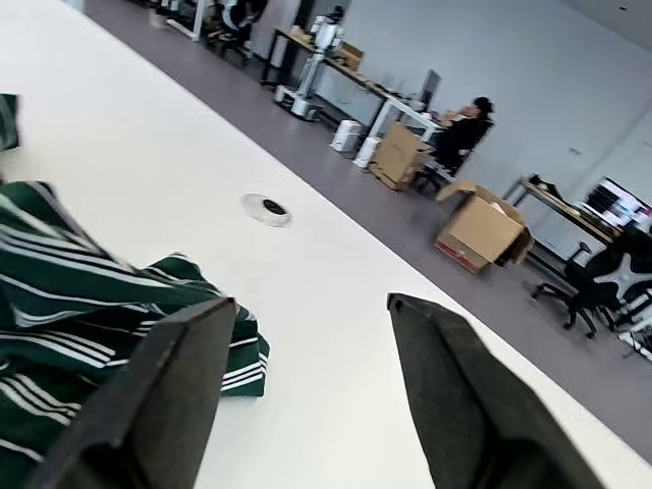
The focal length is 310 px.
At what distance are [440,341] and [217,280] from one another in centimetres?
23.1

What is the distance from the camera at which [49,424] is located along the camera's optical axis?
5.32 inches

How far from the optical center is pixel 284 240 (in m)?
0.36

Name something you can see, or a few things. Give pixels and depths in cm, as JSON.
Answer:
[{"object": "T-shirt", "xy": [71, 307], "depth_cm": 14.9}]

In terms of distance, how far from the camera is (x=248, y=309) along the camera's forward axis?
25.8 centimetres

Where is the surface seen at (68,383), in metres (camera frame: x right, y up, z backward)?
(-0.125, -0.058, -0.151)

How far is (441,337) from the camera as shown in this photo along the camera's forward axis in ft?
0.22

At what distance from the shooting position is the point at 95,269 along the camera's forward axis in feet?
0.49

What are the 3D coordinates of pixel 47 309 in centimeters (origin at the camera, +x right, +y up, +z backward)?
(-13.0, -2.1, -14.4)

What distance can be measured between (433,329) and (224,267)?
0.24 meters

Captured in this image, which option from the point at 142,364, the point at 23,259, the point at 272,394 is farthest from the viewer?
the point at 272,394

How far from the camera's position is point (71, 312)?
151mm

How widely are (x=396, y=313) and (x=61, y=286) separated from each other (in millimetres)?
153

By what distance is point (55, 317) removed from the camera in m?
0.15

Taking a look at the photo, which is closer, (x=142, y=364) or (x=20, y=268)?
(x=142, y=364)

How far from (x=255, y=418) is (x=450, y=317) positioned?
165 mm

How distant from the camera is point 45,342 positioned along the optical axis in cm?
15.3

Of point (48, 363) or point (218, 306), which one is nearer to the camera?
point (218, 306)
